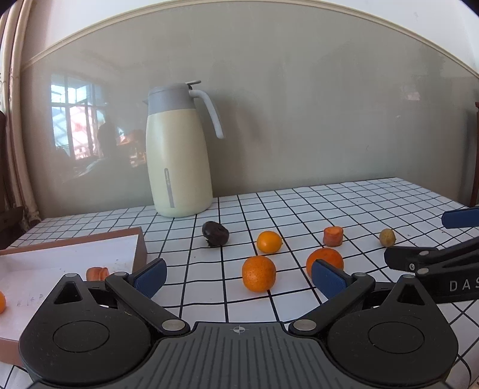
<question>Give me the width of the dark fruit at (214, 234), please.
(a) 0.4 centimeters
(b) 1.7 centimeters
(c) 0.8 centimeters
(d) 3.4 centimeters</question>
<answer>d</answer>
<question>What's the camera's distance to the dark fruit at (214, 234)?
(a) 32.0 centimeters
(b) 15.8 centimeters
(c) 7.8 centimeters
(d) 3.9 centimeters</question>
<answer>a</answer>
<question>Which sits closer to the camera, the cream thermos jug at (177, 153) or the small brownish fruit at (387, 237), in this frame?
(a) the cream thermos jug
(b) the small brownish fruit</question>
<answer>b</answer>
